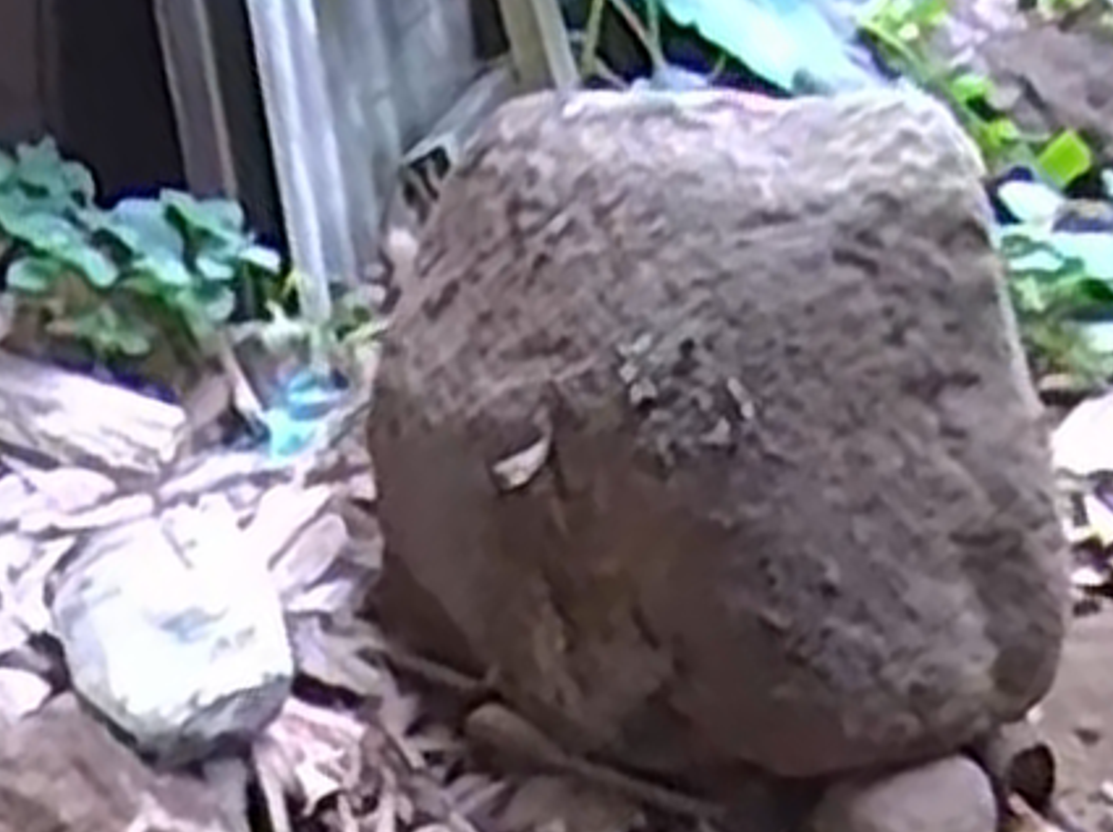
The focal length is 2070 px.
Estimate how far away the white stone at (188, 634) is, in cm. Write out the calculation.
Opposite edges: (135, 519), (212, 758)
True span ≈ 11.5 cm
Apparent span = √((212 − 135)² + (758 − 519)²) = 251 px
Distance = focal length × true span ÷ apparent span = 2070 × 11.5 ÷ 251 = 94.8 cm
